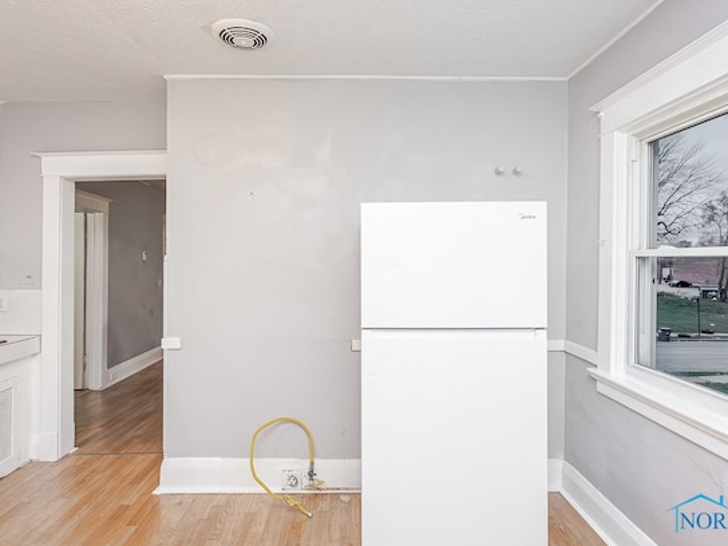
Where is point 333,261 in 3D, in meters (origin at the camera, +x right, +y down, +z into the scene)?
(-0.17, -0.07, 2.61)

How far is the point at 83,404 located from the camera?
4.36m

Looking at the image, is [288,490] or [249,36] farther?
[288,490]

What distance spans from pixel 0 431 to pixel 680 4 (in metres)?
4.13

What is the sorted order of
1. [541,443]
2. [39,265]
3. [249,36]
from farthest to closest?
[39,265]
[249,36]
[541,443]

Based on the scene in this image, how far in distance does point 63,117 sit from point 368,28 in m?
2.25

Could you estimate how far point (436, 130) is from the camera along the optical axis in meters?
2.58

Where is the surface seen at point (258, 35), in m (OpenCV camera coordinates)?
(-0.48, -1.08, 2.08)

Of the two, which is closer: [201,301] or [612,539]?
[612,539]

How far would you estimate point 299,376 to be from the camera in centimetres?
263

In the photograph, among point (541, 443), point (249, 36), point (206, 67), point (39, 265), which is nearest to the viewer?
point (541, 443)

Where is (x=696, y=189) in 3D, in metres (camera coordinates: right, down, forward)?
(1.31, -0.33, 1.71)

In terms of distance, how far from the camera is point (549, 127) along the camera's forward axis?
2.56m

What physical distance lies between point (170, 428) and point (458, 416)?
1.76 meters

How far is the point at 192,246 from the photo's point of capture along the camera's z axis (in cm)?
265

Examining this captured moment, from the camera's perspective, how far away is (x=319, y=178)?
2.61 metres

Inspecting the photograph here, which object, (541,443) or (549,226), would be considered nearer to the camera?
(541,443)

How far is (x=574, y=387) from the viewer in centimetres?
245

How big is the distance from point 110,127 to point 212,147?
0.92 meters

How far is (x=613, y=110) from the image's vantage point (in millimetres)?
2051

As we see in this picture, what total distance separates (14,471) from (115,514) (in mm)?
1027

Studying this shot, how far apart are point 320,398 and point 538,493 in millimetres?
1303

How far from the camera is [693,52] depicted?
1.56 meters
